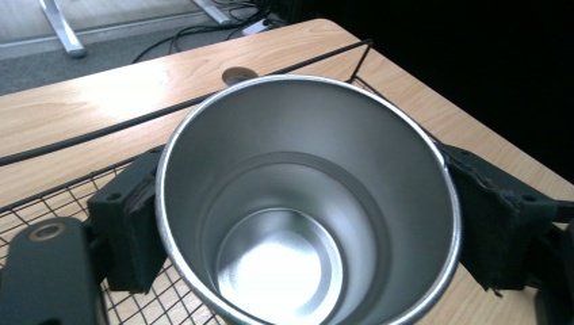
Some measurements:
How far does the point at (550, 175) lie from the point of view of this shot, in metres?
I'd estimate 0.370 m.

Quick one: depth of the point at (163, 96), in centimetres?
Maybe 34.1 cm.

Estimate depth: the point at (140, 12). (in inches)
The camera is 61.2 in from the point at (140, 12).

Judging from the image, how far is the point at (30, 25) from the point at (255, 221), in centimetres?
Estimated: 175.9 cm.

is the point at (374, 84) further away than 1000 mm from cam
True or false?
False

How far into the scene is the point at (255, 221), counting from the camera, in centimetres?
Roughly 11.3 cm from the viewpoint.

